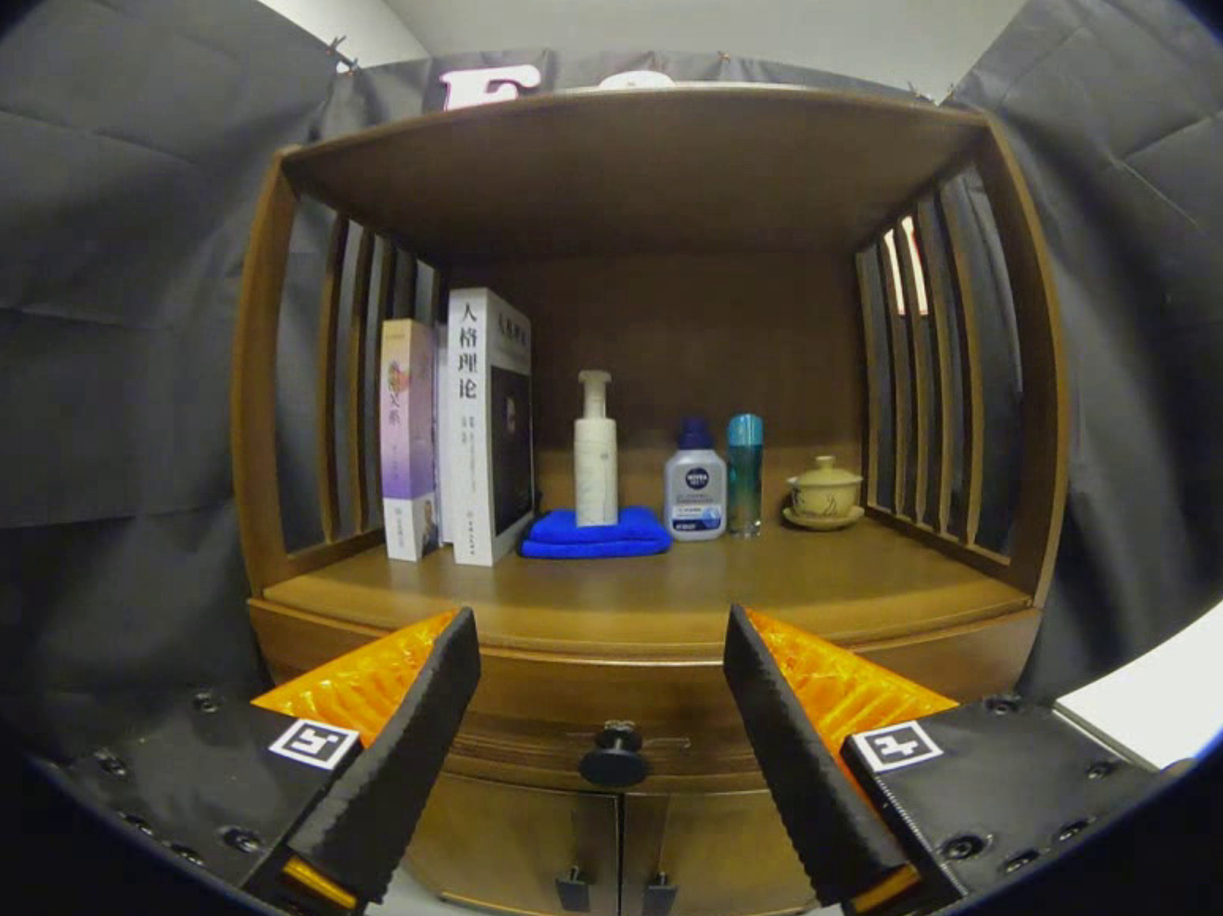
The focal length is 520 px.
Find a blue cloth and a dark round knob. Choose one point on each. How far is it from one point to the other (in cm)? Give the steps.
Blue cloth: at (558, 539), depth ≈ 44.3 cm
Dark round knob: at (613, 765), depth ≈ 22.2 cm
Difference in the image plane ≈ 10.7 cm
Depth difference = 44.3 − 22.2 = 22.1 cm
Straight-line distance = √(difference in the image plane² + depth difference²) = √(10.7² + 22.1²) = 24.6 cm
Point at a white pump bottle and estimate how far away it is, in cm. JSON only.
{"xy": [593, 428], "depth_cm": 51.0}
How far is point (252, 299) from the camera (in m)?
0.289
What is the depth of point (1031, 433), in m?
0.257
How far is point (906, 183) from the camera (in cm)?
38.1
